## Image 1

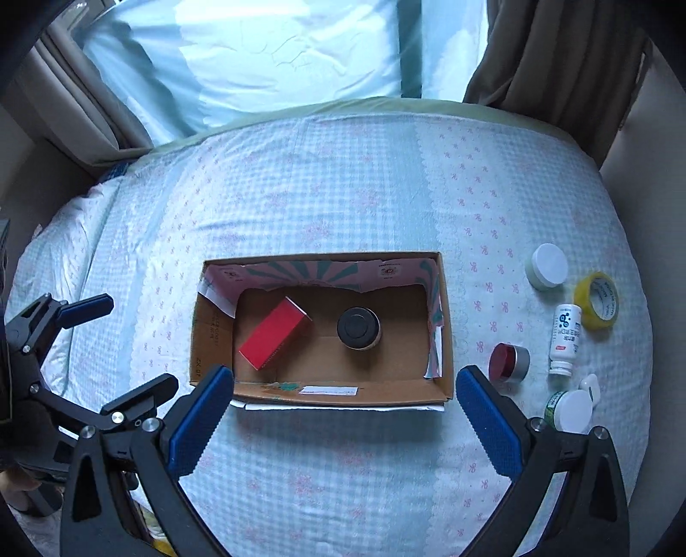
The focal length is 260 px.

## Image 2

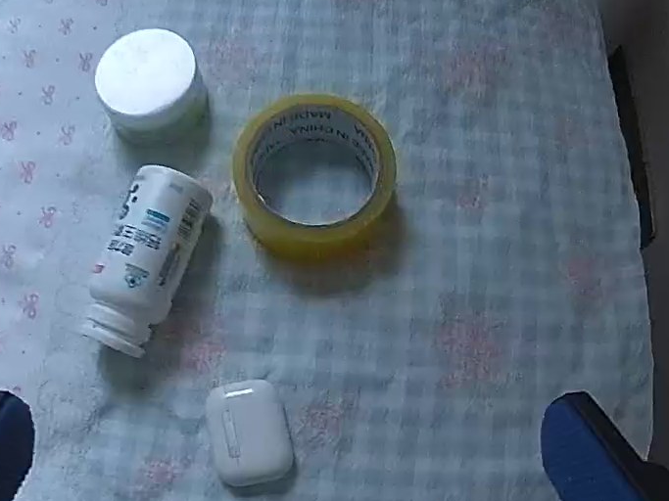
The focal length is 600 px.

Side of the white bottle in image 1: right.
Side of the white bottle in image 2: left.
